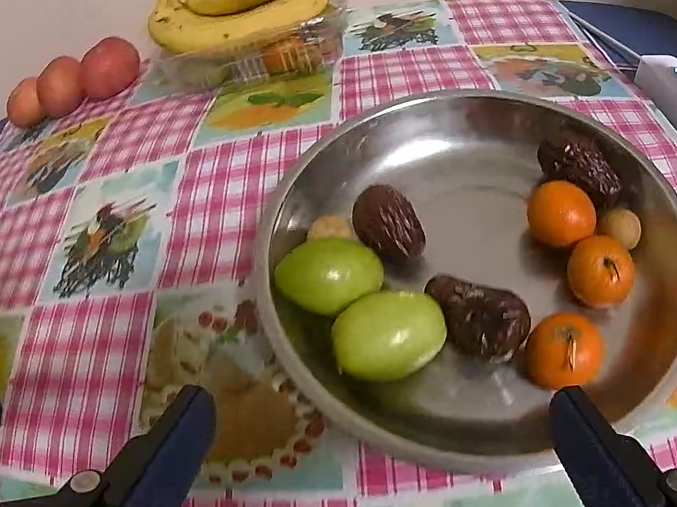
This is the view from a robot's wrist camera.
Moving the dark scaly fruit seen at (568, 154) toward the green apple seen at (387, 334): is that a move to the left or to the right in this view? left
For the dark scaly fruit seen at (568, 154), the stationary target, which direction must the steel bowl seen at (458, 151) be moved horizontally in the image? right
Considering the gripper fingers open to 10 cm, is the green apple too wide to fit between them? no
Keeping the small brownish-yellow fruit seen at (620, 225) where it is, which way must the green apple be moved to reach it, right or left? right
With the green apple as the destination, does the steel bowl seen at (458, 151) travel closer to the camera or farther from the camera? closer
